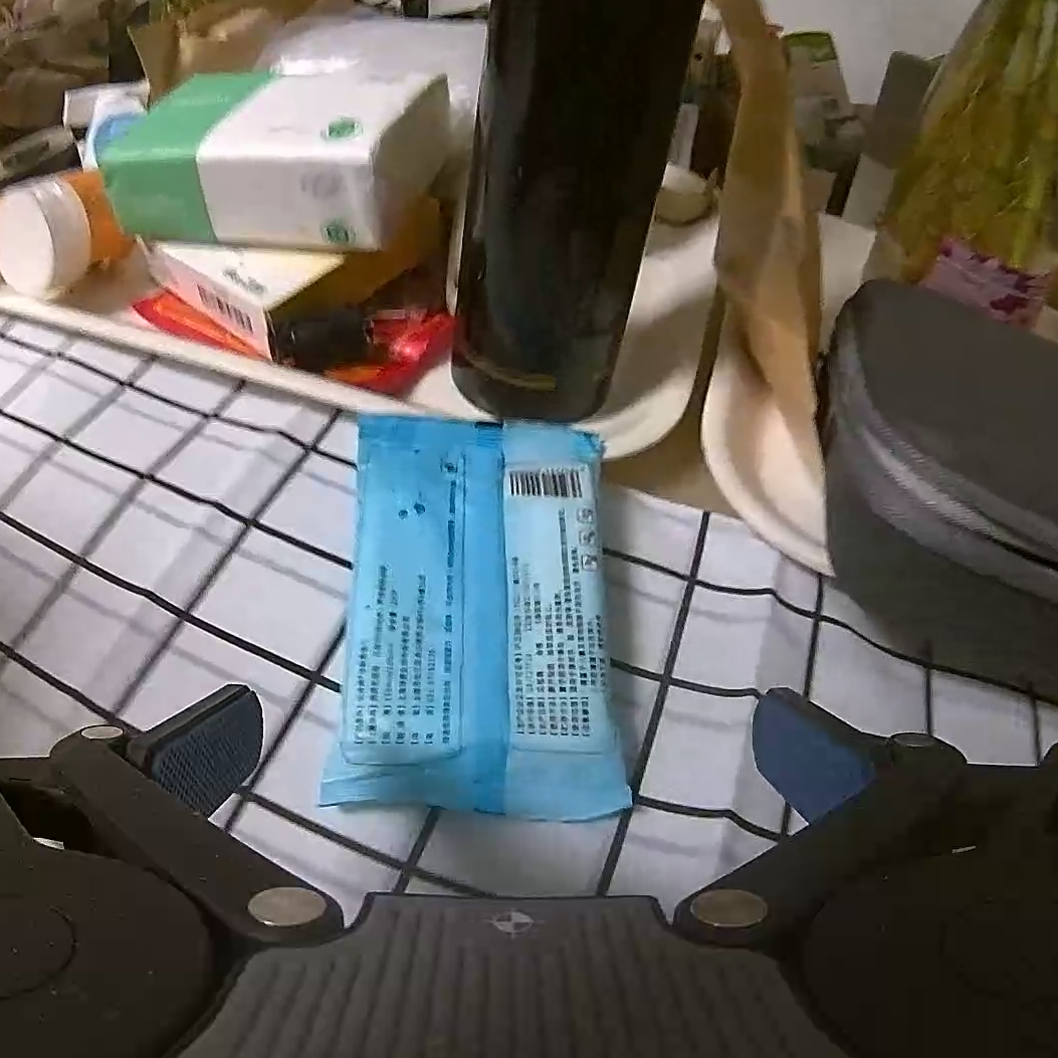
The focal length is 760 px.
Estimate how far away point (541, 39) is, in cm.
18.6
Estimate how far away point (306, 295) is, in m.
0.276
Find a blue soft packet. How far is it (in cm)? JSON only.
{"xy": [482, 628], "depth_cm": 20.3}
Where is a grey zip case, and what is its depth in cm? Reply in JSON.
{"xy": [1055, 497], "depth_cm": 17.2}
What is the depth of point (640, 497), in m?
0.262
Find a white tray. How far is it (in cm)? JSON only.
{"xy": [50, 296], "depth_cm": 29.7}
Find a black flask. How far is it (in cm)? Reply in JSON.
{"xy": [583, 146], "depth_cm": 20.7}
